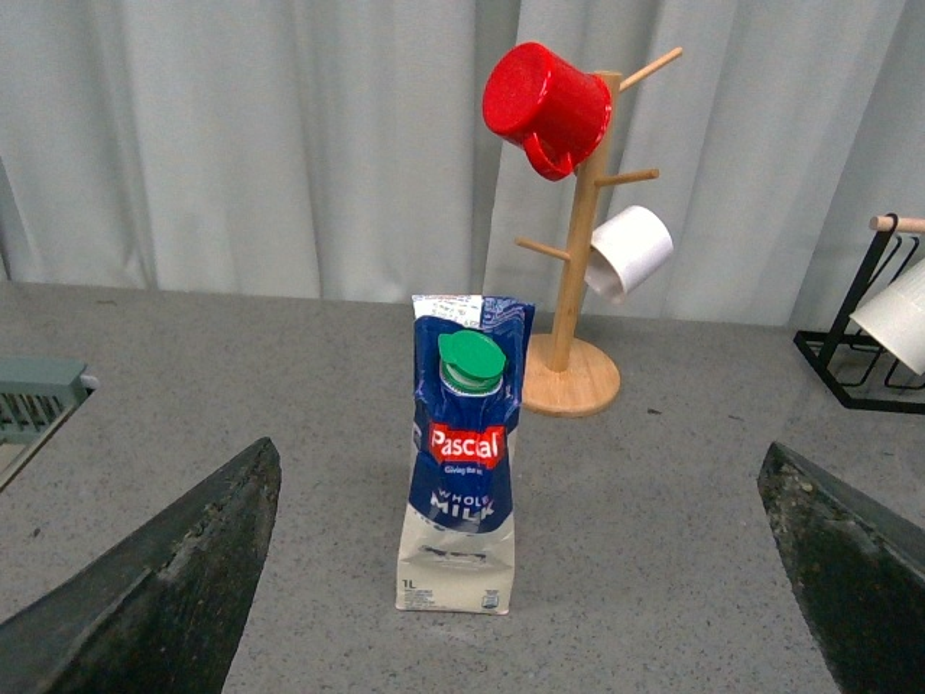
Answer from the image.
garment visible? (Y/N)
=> N
What's the minimum gripper opening that fits around the milk? If it isn't there, say skip.
=> 49 millimeters
